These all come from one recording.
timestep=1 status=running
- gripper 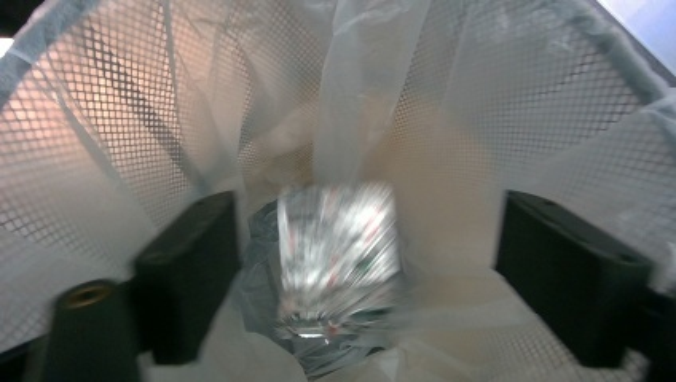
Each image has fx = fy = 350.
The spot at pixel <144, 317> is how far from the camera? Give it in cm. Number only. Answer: 6.6
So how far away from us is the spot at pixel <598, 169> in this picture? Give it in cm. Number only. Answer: 13.8
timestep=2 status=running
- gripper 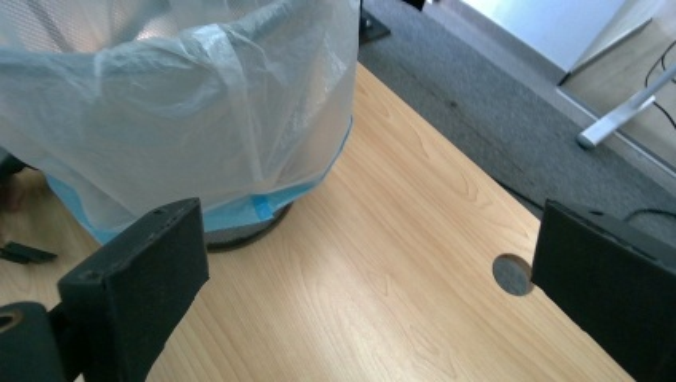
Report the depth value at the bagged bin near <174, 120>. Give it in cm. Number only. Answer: 15.3
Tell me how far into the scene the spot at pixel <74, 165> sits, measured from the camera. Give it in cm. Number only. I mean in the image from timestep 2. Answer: 17.3
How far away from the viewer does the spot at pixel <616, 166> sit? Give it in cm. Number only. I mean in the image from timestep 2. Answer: 131.6
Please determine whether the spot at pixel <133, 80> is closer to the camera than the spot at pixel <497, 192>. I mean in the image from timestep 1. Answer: yes
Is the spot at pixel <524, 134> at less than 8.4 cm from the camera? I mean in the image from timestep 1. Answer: no
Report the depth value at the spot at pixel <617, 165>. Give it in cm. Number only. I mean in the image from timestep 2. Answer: 132.0
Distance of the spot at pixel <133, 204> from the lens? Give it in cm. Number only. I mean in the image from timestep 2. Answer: 21.6
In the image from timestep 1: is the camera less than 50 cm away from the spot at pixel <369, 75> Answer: yes
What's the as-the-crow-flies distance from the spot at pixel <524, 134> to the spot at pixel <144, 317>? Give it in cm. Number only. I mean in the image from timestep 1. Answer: 17.6
